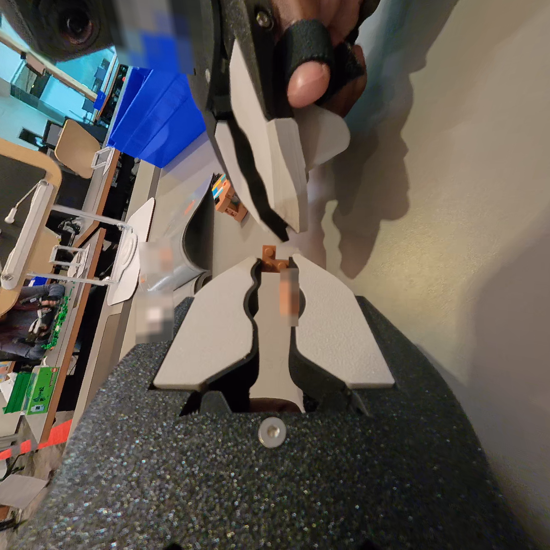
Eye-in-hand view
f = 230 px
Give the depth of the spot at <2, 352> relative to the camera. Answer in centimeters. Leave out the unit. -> 247.4
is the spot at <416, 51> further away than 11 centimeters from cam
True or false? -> true
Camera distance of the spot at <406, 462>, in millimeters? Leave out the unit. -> 45
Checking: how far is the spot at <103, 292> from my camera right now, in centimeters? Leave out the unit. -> 163.5
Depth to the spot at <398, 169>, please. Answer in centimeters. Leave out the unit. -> 16.0
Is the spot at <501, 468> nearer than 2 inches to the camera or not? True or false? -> false
